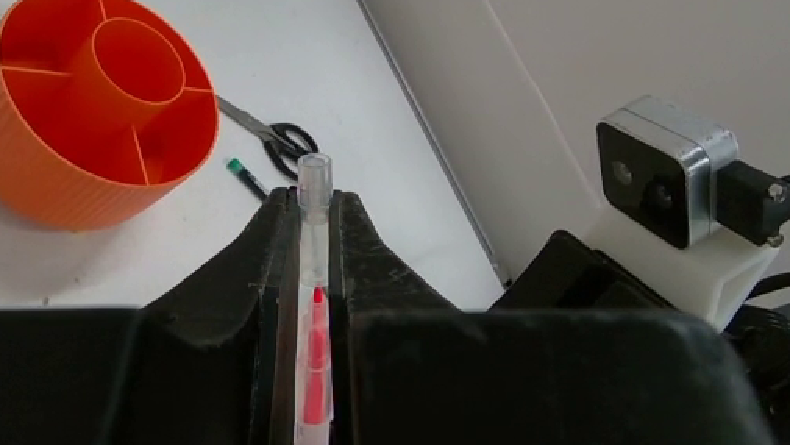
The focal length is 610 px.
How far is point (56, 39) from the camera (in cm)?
41.5
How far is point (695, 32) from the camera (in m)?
0.715
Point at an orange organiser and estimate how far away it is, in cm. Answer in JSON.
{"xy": [86, 110], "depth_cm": 35.8}
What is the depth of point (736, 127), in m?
0.698
